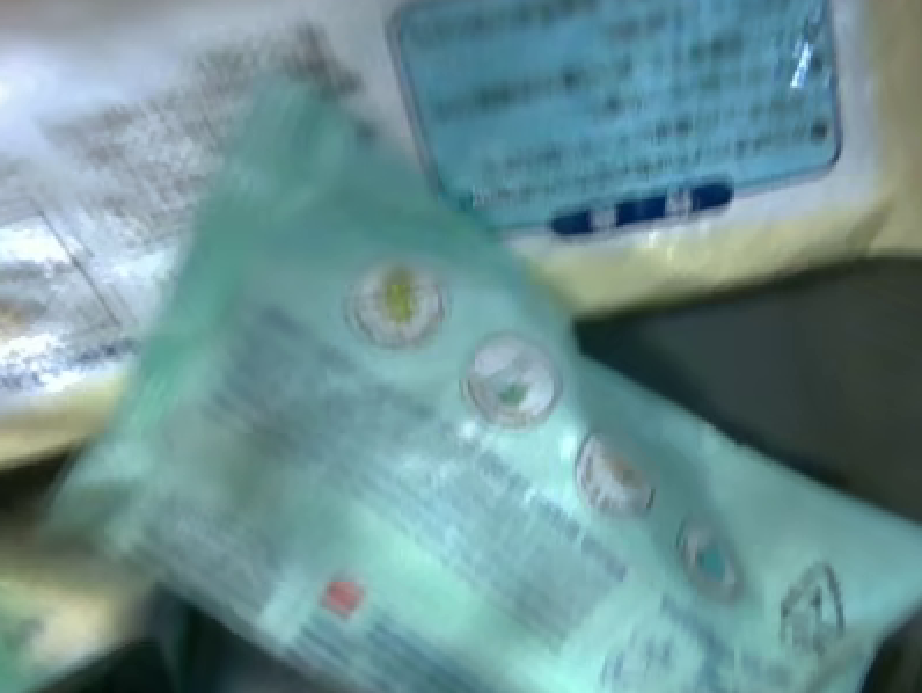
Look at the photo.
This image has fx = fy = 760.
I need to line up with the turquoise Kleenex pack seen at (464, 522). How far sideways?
Left by 0.5 inches
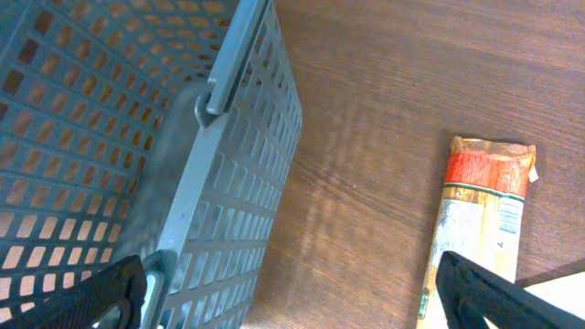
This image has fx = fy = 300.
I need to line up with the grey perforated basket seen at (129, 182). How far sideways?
Left by 9.9 inches
